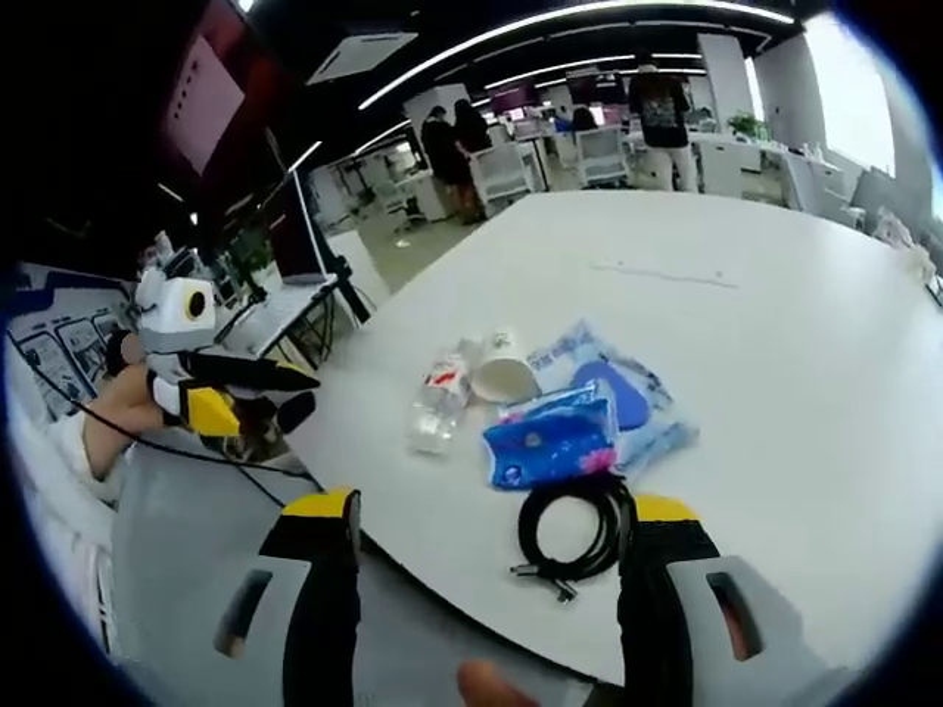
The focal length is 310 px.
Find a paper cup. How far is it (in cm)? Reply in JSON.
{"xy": [503, 379], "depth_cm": 37.6}
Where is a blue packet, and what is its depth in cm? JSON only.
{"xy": [557, 435], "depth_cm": 30.7}
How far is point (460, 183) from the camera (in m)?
3.09
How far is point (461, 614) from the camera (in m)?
0.22
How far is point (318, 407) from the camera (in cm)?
51.6
